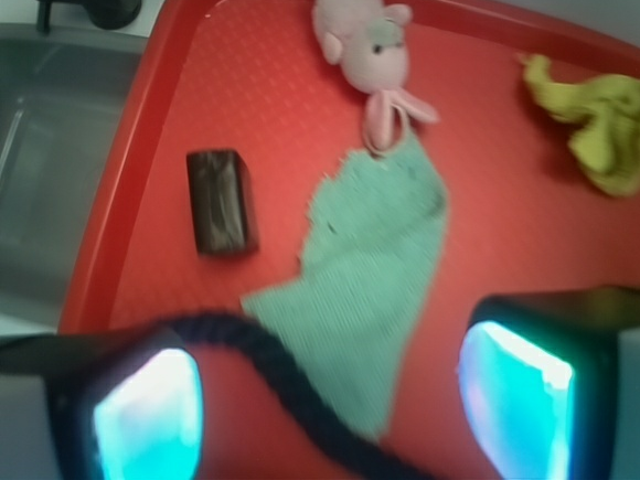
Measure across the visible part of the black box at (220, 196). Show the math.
Real size ≈ 4.8 cm
Edge pixels: (215, 149), (228, 256)
Size in pixels = sqrt((228 - 215)^2 + (256 - 149)^2) = 108 px
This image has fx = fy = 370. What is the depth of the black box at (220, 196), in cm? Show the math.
Distance from the camera = focal length * real size / size in pixels = 370 * 4.8 / 108 = 16.4 cm
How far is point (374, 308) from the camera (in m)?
0.176
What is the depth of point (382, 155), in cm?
19.6
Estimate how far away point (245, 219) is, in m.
0.157
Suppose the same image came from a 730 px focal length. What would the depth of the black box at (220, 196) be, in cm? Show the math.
Distance from the camera = focal length * real size / size in pixels = 730 * 4.8 / 108 = 32.4 cm
